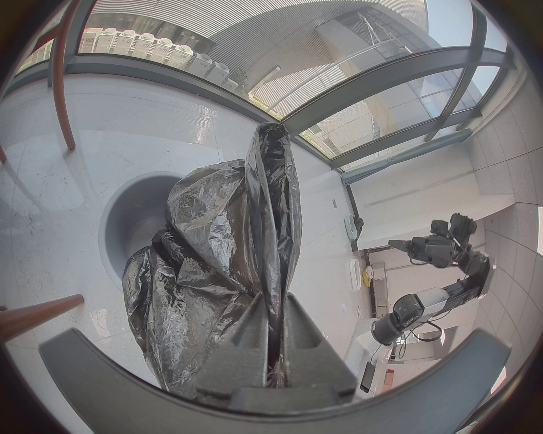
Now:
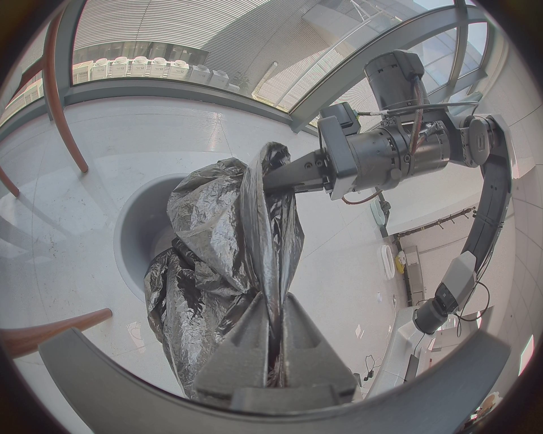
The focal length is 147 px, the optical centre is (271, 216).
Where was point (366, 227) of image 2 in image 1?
[338, 239]
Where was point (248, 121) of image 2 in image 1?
[239, 123]
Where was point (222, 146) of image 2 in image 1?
[211, 144]
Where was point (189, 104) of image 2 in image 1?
[185, 95]
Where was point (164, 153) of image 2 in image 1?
[151, 142]
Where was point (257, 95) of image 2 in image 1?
[253, 95]
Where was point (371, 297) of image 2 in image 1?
[336, 307]
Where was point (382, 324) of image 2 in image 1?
[345, 333]
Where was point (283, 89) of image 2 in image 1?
[279, 97]
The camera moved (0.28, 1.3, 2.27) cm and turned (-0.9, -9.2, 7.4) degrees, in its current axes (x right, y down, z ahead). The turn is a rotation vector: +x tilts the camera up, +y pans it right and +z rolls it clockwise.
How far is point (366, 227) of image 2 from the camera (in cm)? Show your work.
In image 1: (338, 239)
Lens distortion: too large to triangulate
Depth ≈ 143.4 cm
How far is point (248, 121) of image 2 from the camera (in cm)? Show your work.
In image 1: (239, 123)
Lens distortion: too large to triangulate
Depth ≈ 78.6 cm
